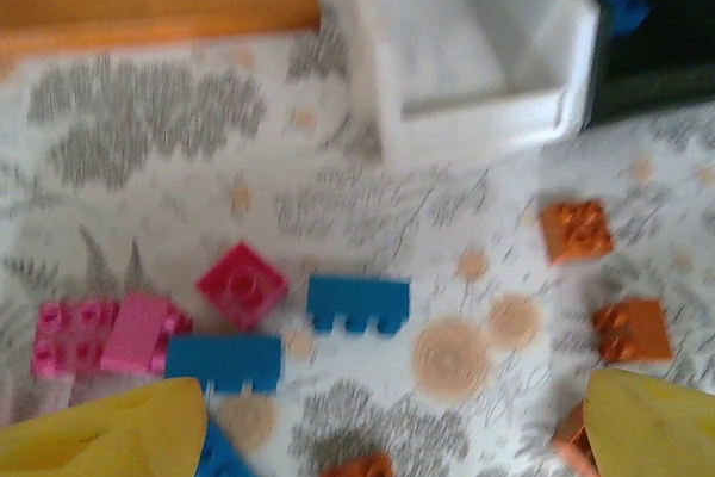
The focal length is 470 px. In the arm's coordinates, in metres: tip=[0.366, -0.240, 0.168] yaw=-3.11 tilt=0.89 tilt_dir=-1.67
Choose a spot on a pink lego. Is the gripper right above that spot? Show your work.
Pink lego: pixel (242, 285)
Spot straight below the gripper: (347, 422)
Offset right in the image ≈ -0.053 m
Offset up in the image ≈ 0.060 m
Image right, in the arm's axes = (cos(yaw), sin(yaw)) = (cos(-3.11), sin(-3.11)) = (-1.000, -0.032)
Image up, in the arm's axes = (-sin(yaw), cos(yaw)) = (0.032, -1.000)
Move = offset right * image right + offset up * image up = -0.053 * (-1.000, -0.032) + 0.060 * (0.032, -1.000) = (0.055, -0.058) m
New position = tip + move = (0.366, -0.240) + (0.055, -0.058) = (0.421, -0.298) m
Length of the move = sqrt(0.055^2 + (-0.058)^2) = 0.080 m
Lined up (within 0.02 m)? 0.080 >= 0.02, so no
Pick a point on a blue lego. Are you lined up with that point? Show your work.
Blue lego: pixel (355, 301)
Spot straight below the gripper: (347, 422)
Offset right in the image ≈ 0.001 m
Offset up in the image ≈ 0.051 m
Image right, in the arm's axes = (cos(yaw), sin(yaw)) = (cos(-3.11), sin(-3.11)) = (-1.000, -0.032)
Image up, in the arm's axes = (-sin(yaw), cos(yaw)) = (0.032, -1.000)
Move = offset right * image right + offset up * image up = 0.001 * (-1.000, -0.032) + 0.051 * (0.032, -1.000) = (0.001, -0.051) m
New position = tip + move = (0.366, -0.240) + (0.001, -0.051) = (0.367, -0.291) m
Length of the move = sqrt(0.001^2 + (-0.051)^2) = 0.051 m
Lined up (within 0.02 m)? 0.051 >= 0.02, so no
